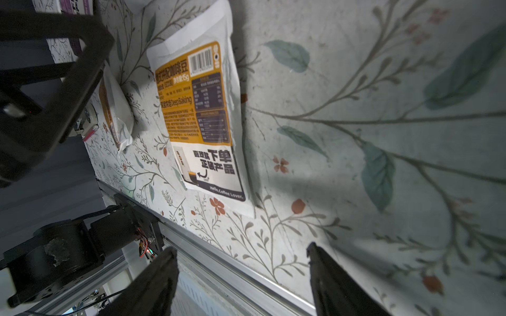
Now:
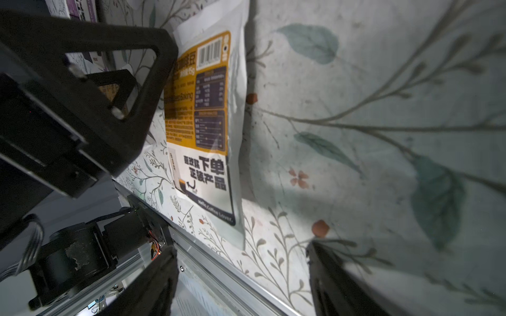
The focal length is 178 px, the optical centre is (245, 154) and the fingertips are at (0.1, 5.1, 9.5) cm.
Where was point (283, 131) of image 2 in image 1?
[268, 126]
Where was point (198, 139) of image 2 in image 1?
[204, 135]
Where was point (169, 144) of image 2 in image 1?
[174, 143]
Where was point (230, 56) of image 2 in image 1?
[222, 63]
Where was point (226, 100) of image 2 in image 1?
[225, 101]
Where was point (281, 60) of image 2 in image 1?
[266, 68]
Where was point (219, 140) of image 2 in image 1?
[224, 134]
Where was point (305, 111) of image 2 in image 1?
[285, 109]
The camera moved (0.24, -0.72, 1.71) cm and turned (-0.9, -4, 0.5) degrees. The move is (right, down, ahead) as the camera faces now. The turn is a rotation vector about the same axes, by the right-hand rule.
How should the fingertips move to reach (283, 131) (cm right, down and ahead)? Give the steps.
In image 1: (268, 126)
Lens distortion: small
Without the rotation = (268, 126) rotated by (0.9, 4, -0.5) degrees = (281, 123)
Parallax in y = 123 − 131 = -8 px, too small to triangulate
Estimated depth ≈ 8.8 cm
Right of the camera = (x − centre x) × depth ÷ focal length = (283 − 245) × 8.8 ÷ 178 = 1.9 cm
Down from the camera = (y − centre y) × depth ÷ focal length = (131 − 154) × 8.8 ÷ 178 = -1.1 cm
Offset = (right, down, depth) − fingertips = (1.9, -1.1, 8.8) − (0.1, 5.1, 9.5) = (1.8, -6.2, -0.7) cm
Between the fingers? no
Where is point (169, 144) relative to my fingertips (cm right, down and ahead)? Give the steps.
In image 1: (174, 143)
Lens distortion: small, but non-square pixels can throw off triangulation
Estimated depth ≈ 14.1 cm
Right of the camera = (x − centre x) × depth ÷ focal length = (169 − 245) × 14.1 ÷ 178 = -6.0 cm
Down from the camera = (y − centre y) × depth ÷ focal length = (144 − 154) × 14.1 ÷ 178 = -0.8 cm
Offset = (right, down, depth) − fingertips = (-6.0, -0.8, 14.1) − (0.1, 5.1, 9.5) = (-6.1, -5.9, 4.6) cm
Between the fingers? no
